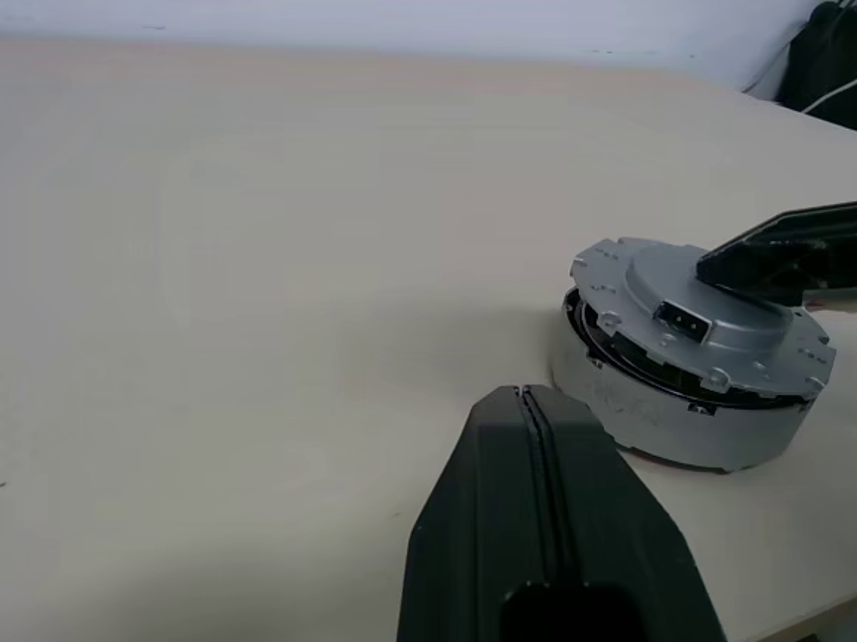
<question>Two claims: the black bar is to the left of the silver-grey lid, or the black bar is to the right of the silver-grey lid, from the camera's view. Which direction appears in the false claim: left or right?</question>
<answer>left</answer>
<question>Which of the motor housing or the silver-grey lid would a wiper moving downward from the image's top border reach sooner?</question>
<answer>the silver-grey lid</answer>
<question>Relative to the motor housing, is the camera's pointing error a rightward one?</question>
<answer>no</answer>
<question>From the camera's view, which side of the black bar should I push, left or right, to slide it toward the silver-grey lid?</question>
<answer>right</answer>
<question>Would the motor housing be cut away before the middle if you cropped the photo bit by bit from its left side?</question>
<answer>no</answer>
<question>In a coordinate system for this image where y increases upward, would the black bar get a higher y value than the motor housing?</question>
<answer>yes</answer>
